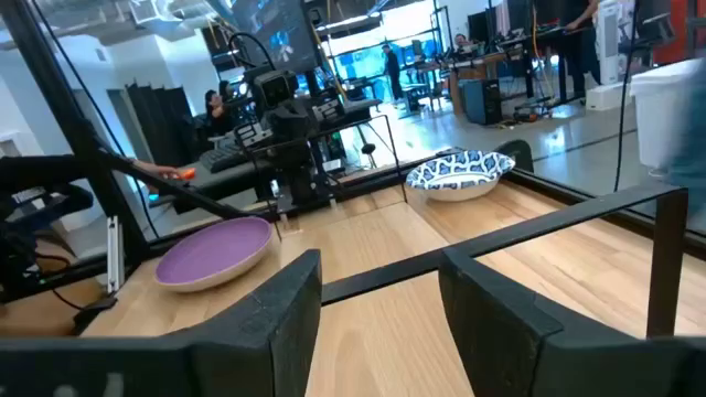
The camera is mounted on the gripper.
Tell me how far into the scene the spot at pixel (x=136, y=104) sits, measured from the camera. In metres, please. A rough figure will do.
~4.43 metres
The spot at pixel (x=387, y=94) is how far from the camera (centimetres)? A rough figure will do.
~489 centimetres
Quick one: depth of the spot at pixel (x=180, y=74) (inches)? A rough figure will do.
~181 inches
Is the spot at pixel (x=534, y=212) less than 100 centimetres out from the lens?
yes
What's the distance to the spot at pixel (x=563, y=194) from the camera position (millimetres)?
~512 millimetres
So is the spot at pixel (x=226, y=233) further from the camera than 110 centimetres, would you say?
no
